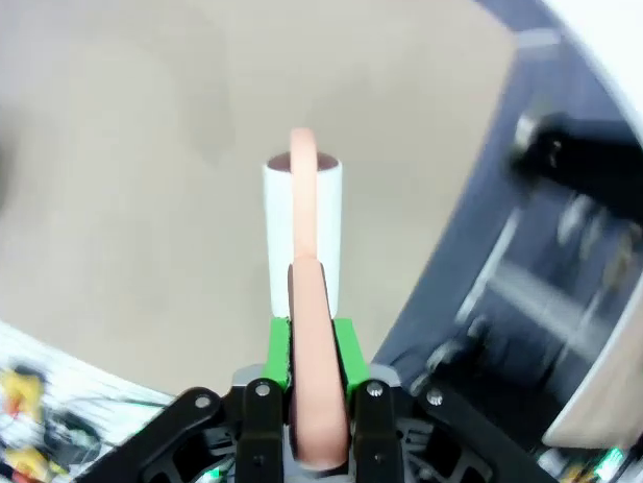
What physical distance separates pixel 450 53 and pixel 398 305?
31.9 centimetres

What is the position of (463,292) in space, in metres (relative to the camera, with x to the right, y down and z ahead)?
(0.611, 0.218, 1.547)

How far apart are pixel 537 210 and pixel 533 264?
0.866 feet

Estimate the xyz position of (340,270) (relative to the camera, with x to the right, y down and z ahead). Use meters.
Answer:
(0.022, 0.034, 0.439)

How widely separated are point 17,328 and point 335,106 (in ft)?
1.523

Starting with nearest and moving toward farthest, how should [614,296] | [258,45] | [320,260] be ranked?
[320,260], [258,45], [614,296]

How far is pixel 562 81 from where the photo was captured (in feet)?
4.614

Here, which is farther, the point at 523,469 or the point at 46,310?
the point at 46,310

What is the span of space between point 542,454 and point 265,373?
50.82 inches

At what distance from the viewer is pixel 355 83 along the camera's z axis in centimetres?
38.2

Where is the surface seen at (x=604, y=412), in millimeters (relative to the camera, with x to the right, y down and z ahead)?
(1036, 616, 999)

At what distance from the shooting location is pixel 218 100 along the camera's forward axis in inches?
13.92

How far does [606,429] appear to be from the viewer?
1.053 metres

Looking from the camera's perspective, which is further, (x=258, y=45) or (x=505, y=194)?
(x=505, y=194)

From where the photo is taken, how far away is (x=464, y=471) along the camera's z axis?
8.9cm

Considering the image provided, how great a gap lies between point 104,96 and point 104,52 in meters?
0.047

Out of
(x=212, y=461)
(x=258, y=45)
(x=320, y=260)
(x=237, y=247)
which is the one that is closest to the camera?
(x=212, y=461)

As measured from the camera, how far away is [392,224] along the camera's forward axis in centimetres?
43.8

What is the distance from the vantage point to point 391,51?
0.380 meters

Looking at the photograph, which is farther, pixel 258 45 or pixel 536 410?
pixel 536 410

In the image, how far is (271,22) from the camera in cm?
34.2

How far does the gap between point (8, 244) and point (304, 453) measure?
0.424 meters

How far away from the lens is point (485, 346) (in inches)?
65.38
